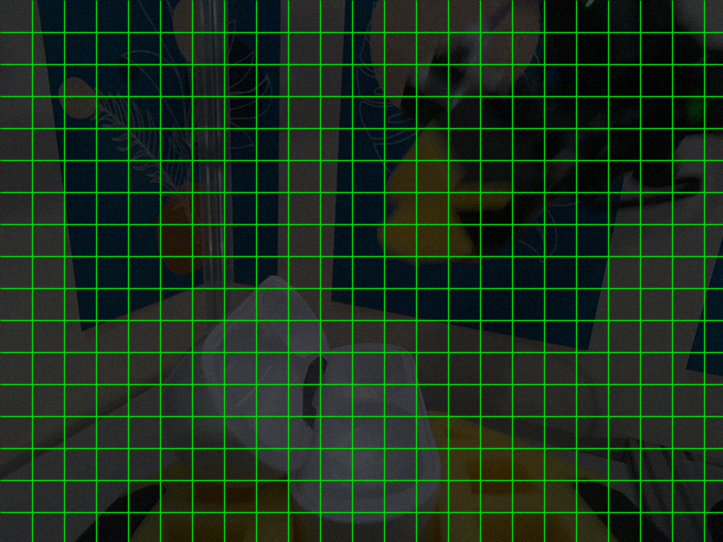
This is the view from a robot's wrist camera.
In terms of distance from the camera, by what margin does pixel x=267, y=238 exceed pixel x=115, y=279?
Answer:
Behind pixel x=115, y=279, at a greater camera distance, sits pixel x=267, y=238, by 0.158 m.
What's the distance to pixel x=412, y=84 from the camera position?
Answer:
The estimated depth of pixel x=412, y=84 from the camera is 0.301 m.
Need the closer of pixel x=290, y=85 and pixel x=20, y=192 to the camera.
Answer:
Comparing pixel x=290, y=85 with pixel x=20, y=192, the nearer to the camera is pixel x=20, y=192.
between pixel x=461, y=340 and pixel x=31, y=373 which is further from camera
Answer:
Comparing pixel x=31, y=373 and pixel x=461, y=340, the more distant object is pixel x=461, y=340.
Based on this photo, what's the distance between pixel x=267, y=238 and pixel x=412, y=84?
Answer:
As the crow flies, pixel x=267, y=238 to pixel x=412, y=84 is 0.555 m.
